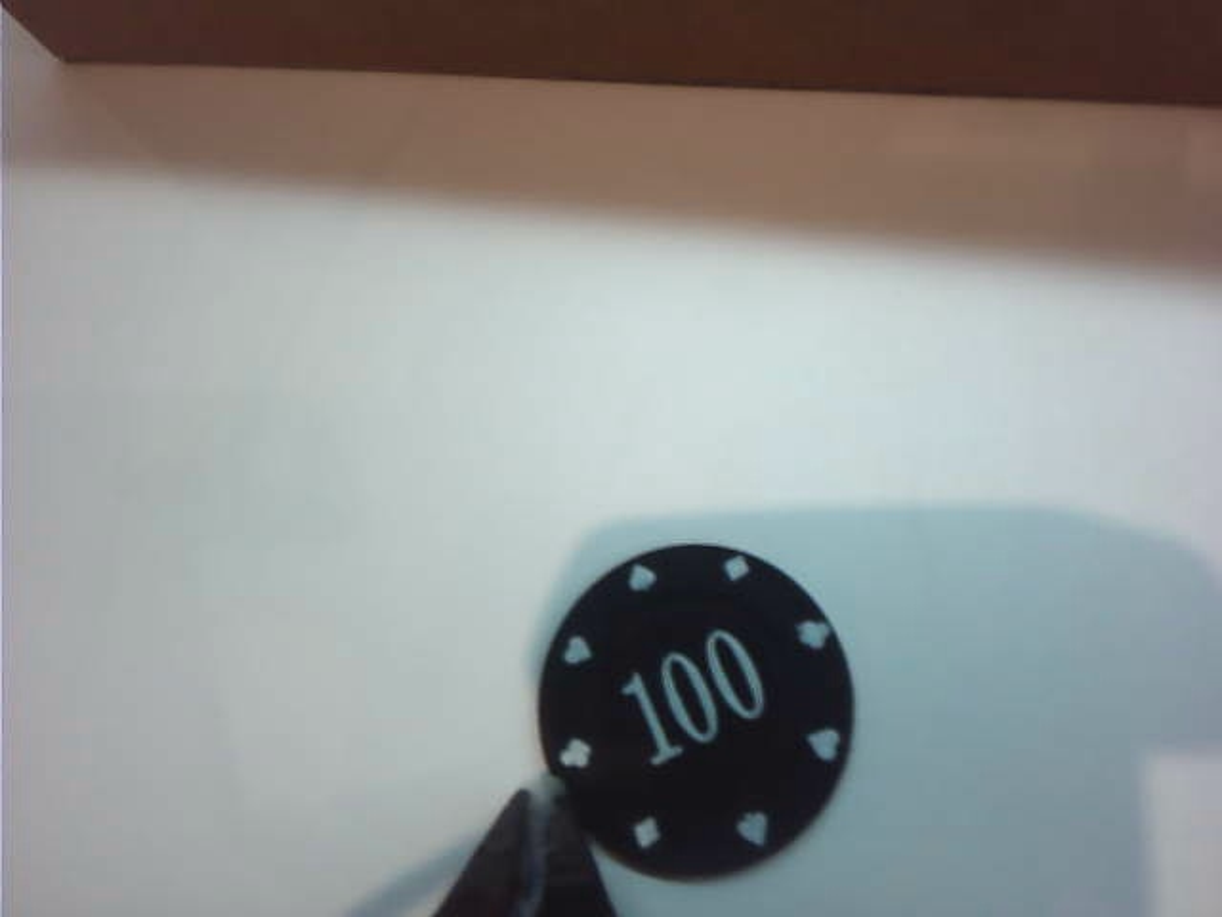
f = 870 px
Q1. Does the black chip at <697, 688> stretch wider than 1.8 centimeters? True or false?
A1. True.

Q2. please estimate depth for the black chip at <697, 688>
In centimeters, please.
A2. It's roughly 10 centimeters from the lens.

